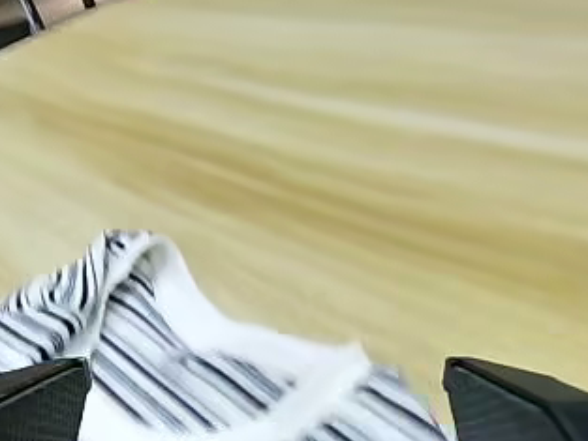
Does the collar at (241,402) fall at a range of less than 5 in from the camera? no
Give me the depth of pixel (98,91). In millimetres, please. ~547 mm
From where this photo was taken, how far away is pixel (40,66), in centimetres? ~65.6 cm
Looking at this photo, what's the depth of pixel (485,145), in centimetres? ~33.1 cm
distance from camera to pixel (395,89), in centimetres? ~41.6 cm
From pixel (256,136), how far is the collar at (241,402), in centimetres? ~23.3 cm
